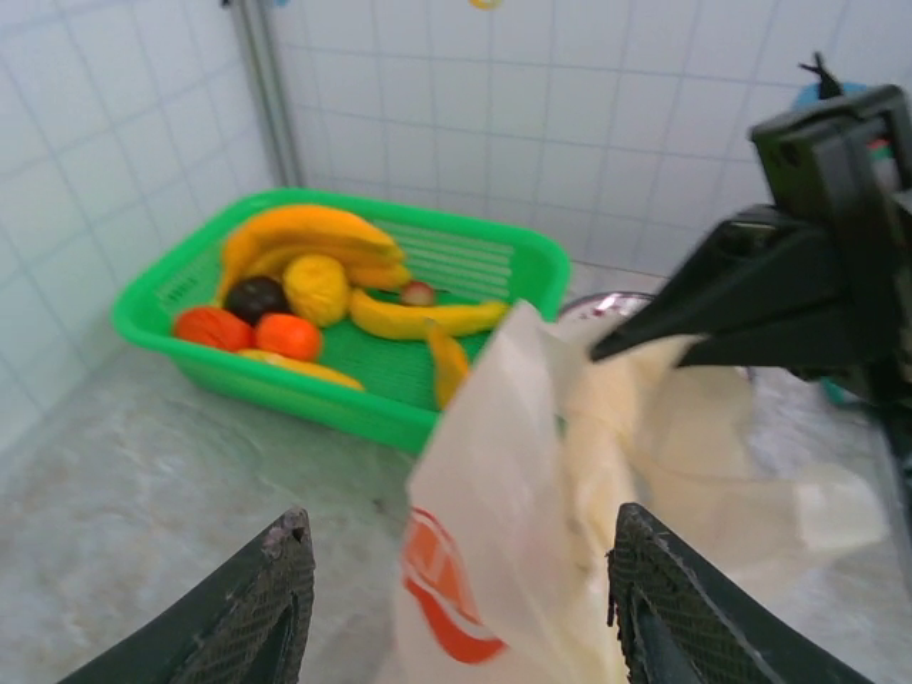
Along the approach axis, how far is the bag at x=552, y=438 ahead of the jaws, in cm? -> Counting only the direction the gripper points, the bag at x=552, y=438 is ahead of the jaw tips by 7.0 cm.
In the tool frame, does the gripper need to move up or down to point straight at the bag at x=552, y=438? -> In gripper coordinates, the vertical direction toward the bag at x=552, y=438 is down.
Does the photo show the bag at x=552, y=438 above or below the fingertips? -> The bag at x=552, y=438 appears above the fingertips in the photo.
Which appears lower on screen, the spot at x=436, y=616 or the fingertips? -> In the photo, the spot at x=436, y=616 appears lower than the fingertips.
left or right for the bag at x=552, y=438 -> Relative to the gripper, the bag at x=552, y=438 is on the right.
